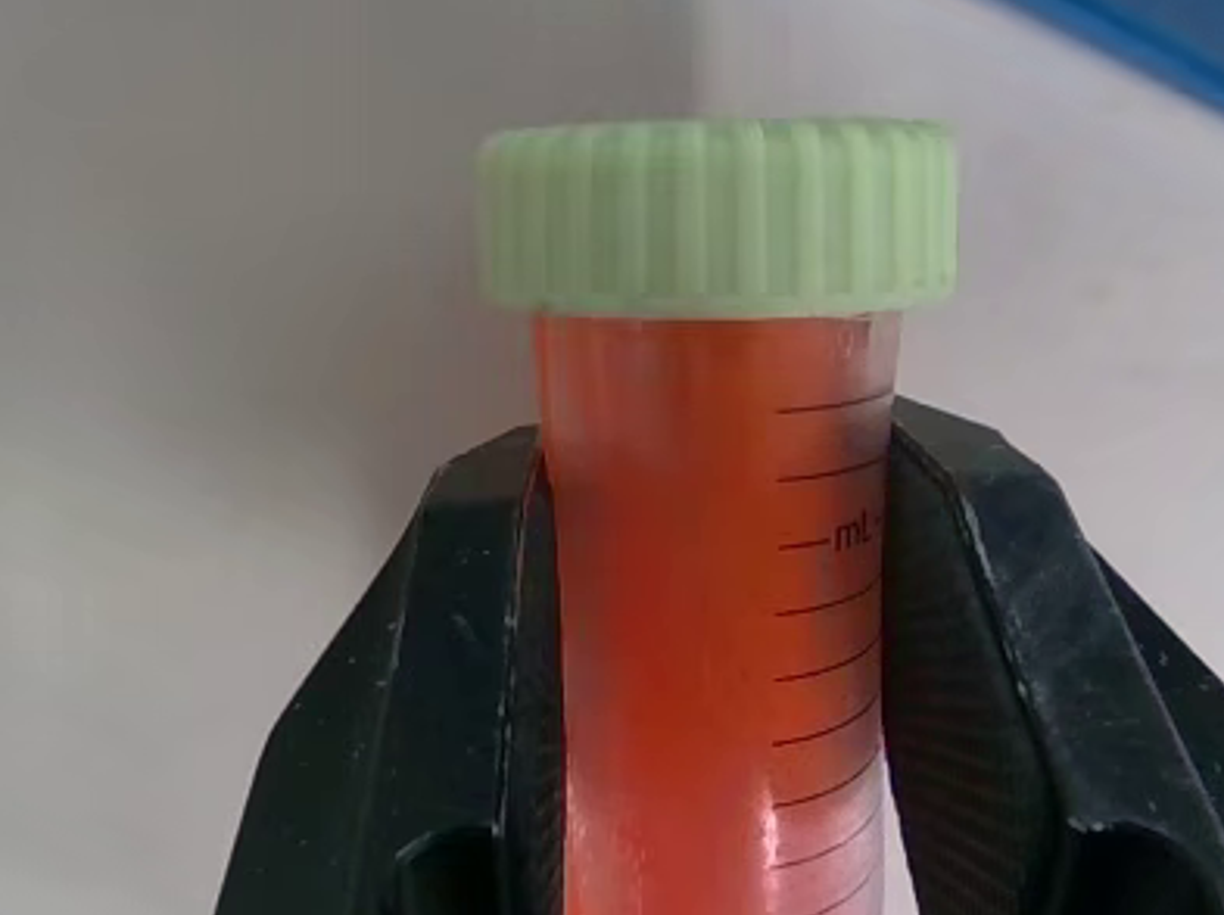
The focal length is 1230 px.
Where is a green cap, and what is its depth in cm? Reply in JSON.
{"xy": [686, 216], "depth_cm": 7.5}
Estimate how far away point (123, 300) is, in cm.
10.3
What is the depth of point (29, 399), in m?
0.10
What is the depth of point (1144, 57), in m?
0.12
